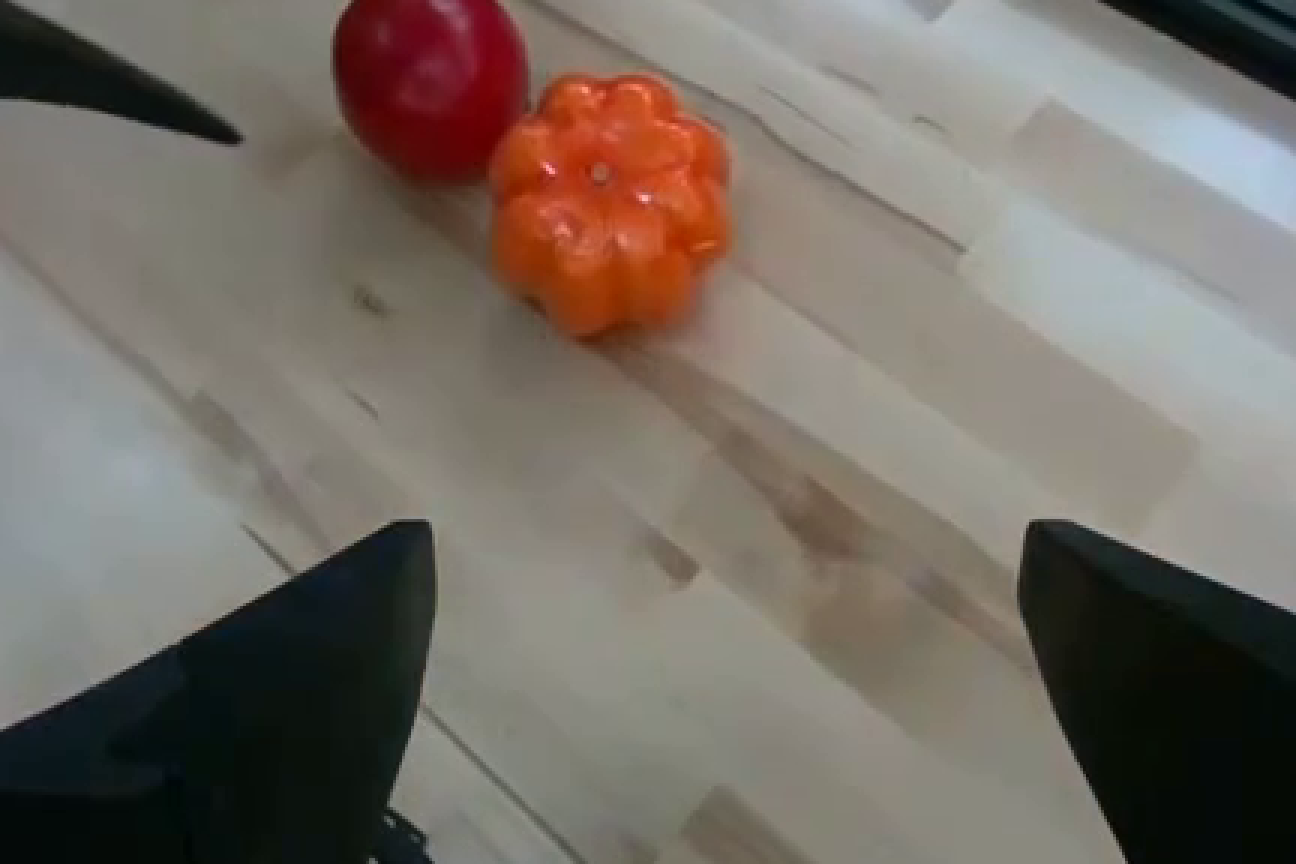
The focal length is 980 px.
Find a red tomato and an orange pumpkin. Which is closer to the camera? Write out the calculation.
Red tomato: pixel (430, 49), depth ~ 32.6 cm
Orange pumpkin: pixel (610, 163), depth ~ 29.1 cm
Depths: 29.1 < 32.6
Closer to the camera: orange pumpkin
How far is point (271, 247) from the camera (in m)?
0.363
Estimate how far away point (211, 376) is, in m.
0.343
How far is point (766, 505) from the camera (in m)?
0.308
